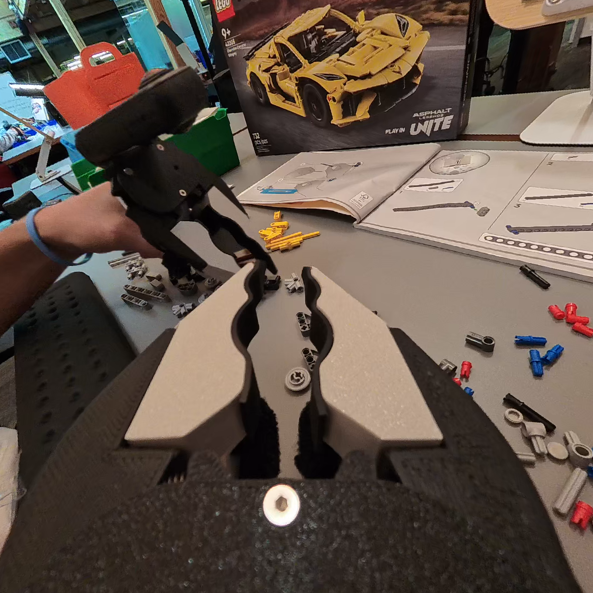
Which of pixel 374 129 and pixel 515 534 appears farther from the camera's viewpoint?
pixel 374 129

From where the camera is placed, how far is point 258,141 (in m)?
0.609

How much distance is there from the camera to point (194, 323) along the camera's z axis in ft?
0.312

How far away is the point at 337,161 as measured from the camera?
0.492 m

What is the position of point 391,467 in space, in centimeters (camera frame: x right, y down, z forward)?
(1.9, 3.5, 6.1)

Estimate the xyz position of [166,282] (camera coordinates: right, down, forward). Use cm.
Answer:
(-16.3, -1.7, 36.8)

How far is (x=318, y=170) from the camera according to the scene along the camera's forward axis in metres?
0.490

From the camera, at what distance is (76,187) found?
0.936 meters

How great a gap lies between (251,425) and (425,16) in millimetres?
489

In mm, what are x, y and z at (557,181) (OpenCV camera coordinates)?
(254, -112, 301)

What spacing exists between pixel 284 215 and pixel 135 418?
375 millimetres

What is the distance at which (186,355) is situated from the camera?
0.273 feet

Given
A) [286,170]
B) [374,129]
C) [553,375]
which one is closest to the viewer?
[553,375]

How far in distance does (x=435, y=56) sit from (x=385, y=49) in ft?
0.217

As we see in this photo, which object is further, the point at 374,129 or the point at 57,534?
the point at 374,129

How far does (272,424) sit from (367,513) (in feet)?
0.527

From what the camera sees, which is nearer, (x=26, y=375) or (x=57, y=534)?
(x=57, y=534)

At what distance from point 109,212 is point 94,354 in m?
0.130

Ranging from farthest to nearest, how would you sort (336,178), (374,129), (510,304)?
1. (374,129)
2. (336,178)
3. (510,304)

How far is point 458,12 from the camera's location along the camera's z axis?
1.153 ft

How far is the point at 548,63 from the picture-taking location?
1.823 metres

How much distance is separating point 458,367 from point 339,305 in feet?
0.438

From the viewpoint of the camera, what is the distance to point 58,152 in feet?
7.051
